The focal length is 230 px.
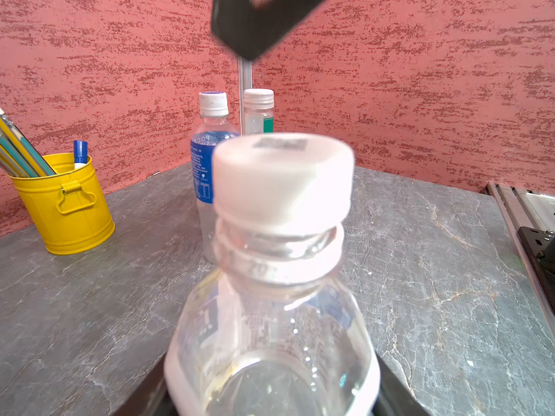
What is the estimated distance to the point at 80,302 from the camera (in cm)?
27.1

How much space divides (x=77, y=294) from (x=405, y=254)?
0.45m

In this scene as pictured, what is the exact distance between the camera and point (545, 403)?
0.22 metres

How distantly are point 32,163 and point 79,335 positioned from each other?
20.4 centimetres

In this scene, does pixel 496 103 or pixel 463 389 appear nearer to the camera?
pixel 463 389

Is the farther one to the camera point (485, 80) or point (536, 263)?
point (485, 80)

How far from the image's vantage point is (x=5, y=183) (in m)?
0.37

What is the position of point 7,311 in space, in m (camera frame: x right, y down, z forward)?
(-0.309, 0.111, 0.256)

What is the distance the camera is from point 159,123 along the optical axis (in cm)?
58.6

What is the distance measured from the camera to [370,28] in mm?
594

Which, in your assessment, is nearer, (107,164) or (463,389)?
(463,389)

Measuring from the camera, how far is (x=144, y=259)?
0.34 metres

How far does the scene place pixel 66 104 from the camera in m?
0.41

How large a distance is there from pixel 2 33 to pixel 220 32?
51.1cm

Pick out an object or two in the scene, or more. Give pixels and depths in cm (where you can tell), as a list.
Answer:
- blue-and-white cap (213, 103): 24.7 cm
- white-labelled clear bottle (273, 335)
- blue-labelled bottle (205, 162): 25.9 cm
- green band (269, 126)
- wide white cap (258, 96): 29.9 cm

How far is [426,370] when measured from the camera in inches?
9.14

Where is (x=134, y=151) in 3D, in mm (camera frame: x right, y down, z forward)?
(-344, -127, 547)

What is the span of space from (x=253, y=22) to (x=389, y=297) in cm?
31.7
